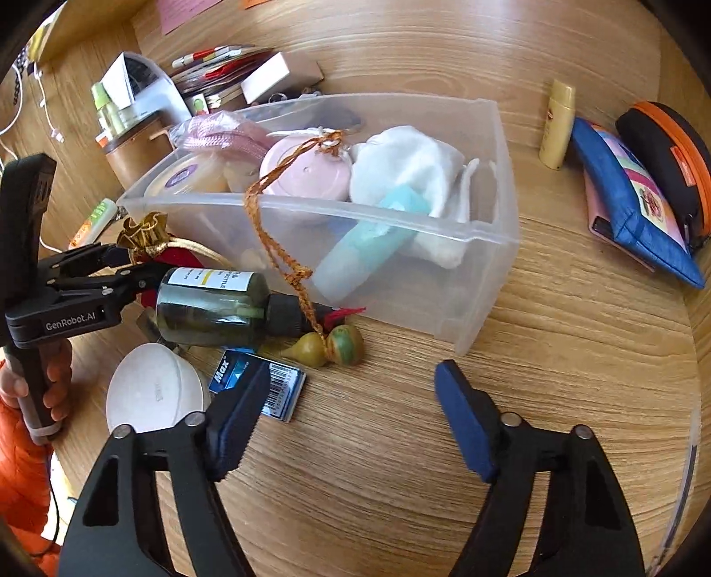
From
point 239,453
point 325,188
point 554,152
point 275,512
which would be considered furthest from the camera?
point 554,152

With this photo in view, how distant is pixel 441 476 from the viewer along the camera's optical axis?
0.094 m

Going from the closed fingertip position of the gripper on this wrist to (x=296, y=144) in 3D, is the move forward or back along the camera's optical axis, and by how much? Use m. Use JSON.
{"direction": "forward", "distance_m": 0.024}

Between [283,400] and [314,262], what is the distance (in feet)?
0.217

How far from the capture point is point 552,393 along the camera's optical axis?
10.4 cm

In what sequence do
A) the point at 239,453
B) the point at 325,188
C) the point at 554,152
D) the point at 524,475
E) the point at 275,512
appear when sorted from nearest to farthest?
the point at 524,475, the point at 239,453, the point at 275,512, the point at 325,188, the point at 554,152

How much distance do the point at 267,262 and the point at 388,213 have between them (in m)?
0.076

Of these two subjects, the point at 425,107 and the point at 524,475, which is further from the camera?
the point at 425,107

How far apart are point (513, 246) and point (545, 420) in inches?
3.71

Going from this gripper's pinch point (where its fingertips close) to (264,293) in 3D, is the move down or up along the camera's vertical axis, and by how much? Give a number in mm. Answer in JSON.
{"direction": "up", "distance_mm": 38}

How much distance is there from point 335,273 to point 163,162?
19.4 centimetres

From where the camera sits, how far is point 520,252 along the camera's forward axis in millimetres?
157

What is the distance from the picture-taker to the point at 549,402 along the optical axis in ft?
0.333

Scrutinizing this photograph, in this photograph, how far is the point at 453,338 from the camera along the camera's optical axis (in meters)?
0.125

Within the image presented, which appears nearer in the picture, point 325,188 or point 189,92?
point 325,188

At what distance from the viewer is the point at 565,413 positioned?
0.096m

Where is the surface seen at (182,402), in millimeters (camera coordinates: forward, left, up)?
(100, 75, -48)

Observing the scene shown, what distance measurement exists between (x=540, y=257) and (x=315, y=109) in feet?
0.707

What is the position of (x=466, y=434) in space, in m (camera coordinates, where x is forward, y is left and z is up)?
(0.075, -0.037, -0.045)

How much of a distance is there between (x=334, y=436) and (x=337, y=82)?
1.195 ft

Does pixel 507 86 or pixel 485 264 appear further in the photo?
pixel 507 86

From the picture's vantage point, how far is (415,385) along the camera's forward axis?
0.397 feet

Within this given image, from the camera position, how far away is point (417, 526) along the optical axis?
0.082 m

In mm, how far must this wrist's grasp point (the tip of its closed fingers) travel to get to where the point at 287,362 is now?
34

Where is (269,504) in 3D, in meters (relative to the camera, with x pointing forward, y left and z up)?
(0.094, 0.037, -0.095)

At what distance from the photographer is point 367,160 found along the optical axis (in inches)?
5.57

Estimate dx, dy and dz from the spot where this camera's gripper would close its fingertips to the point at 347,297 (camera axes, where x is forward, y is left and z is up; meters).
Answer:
(0.007, 0.003, 0.035)
